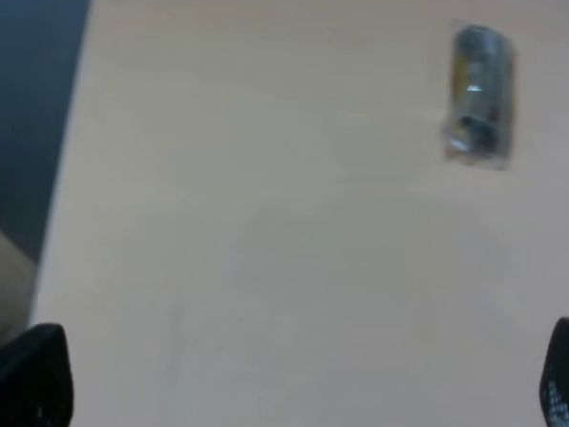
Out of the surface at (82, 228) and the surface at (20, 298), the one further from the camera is the surface at (20, 298).
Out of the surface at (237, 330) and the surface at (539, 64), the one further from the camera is the surface at (539, 64).
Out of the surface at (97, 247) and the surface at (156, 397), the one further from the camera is the surface at (97, 247).
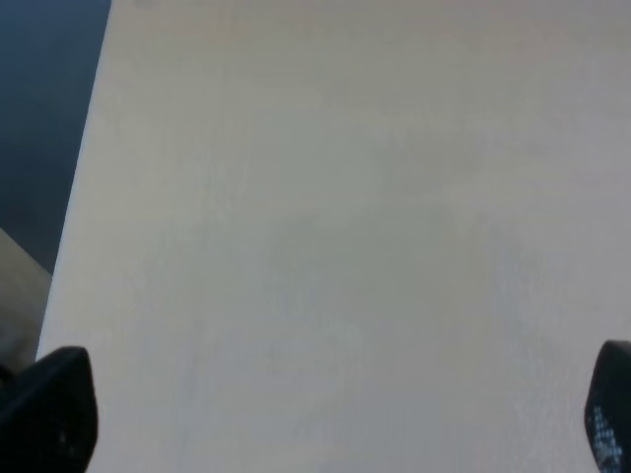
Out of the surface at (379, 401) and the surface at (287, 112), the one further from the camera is the surface at (287, 112).
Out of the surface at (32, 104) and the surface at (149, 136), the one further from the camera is the surface at (32, 104).
